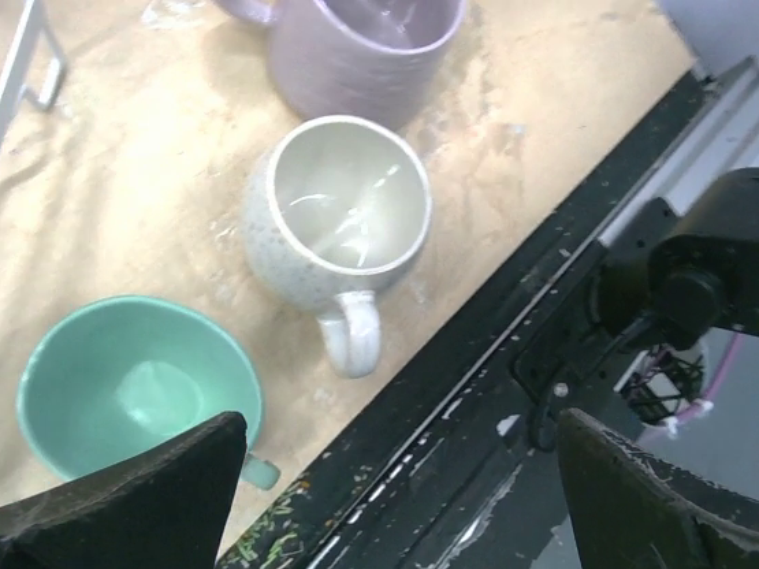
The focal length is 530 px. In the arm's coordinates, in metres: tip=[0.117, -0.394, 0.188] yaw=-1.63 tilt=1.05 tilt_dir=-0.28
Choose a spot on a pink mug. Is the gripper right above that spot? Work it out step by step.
Pink mug: at (357, 58)
Where the gripper would land: (302, 424)
Gap right in the image ≈ 0.006 m
Gap up in the image ≈ 0.181 m
Image right, in the arm's axes = (cos(yaw), sin(yaw)) = (cos(-1.63), sin(-1.63)) = (-0.059, -0.998)
Image up, in the arm's axes = (-sin(yaw), cos(yaw)) = (0.998, -0.059)
Move = gap right × image right + gap up × image up = 0.006 × (-0.059, -0.998) + 0.181 × (0.998, -0.059) = (0.180, -0.017) m
Goal = tip + move = (0.117, -0.394) + (0.180, -0.017) = (0.297, -0.411) m
Length of the move = √(0.180² + (-0.017)²) = 0.181 m
Lined up (within 0.02 m)? 0.181 ≥ 0.02, so no
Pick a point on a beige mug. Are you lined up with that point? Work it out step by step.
Beige mug: at (335, 225)
Where the gripper would land: (302, 424)
Gap right in the image ≈ 0.012 m
Gap up in the image ≈ 0.118 m
Image right, in the arm's axes = (cos(yaw), sin(yaw)) = (cos(-1.63), sin(-1.63)) = (-0.059, -0.998)
Image up, in the arm's axes = (-sin(yaw), cos(yaw)) = (0.998, -0.059)
Move = gap right × image right + gap up × image up = 0.012 × (-0.059, -0.998) + 0.118 × (0.998, -0.059) = (0.117, -0.019) m
Goal = tip + move = (0.117, -0.394) + (0.117, -0.019) = (0.234, -0.413) m
Length of the move = √(0.117² + (-0.019)²) = 0.119 m
Lined up (within 0.02 m)? 0.119 ≥ 0.02, so no
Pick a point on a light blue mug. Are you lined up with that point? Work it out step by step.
Light blue mug: at (131, 369)
Where the gripper would land: (302, 424)
Gap right in the image ≈ -0.090 m
Gap up in the image ≈ 0.027 m
Image right, in the arm's axes = (cos(yaw), sin(yaw)) = (cos(-1.63), sin(-1.63)) = (-0.059, -0.998)
Image up, in the arm's axes = (-sin(yaw), cos(yaw)) = (0.998, -0.059)
Move = gap right × image right + gap up × image up = -0.090 × (-0.059, -0.998) + 0.027 × (0.998, -0.059) = (0.032, 0.088) m
Goal = tip + move = (0.117, -0.394) + (0.032, 0.088) = (0.149, -0.306) m
Length of the move = √(0.032² + 0.088²) = 0.094 m
Lined up (within 0.02 m)? 0.094 ≥ 0.02, so no
